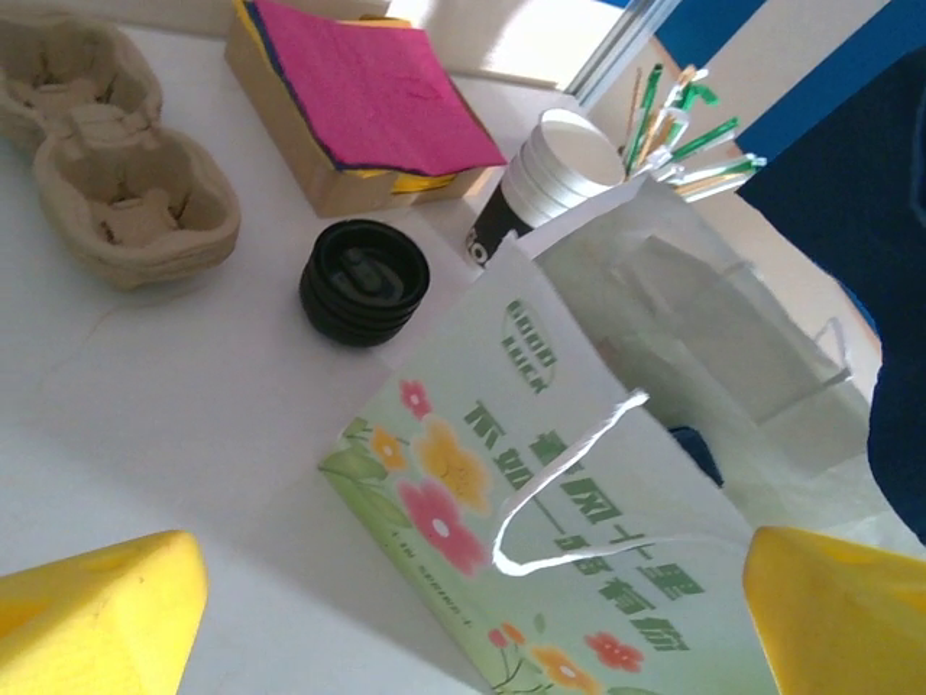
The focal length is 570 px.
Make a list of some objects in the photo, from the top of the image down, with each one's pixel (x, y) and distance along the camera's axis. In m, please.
green straw: [689, 96], 0.584 m
green straw: [647, 103], 0.579 m
green straw: [693, 146], 0.617 m
paper cup: [569, 146], 0.469 m
green straw: [745, 164], 0.589 m
paper cup: [534, 168], 0.470 m
cardboard box: [332, 193], 0.481 m
cardboard cup holder: [136, 200], 0.392 m
paper cup: [517, 206], 0.497 m
black cup lid: [365, 264], 0.443 m
black cup lid: [333, 326], 0.422 m
white floral paper bag: [495, 396], 0.233 m

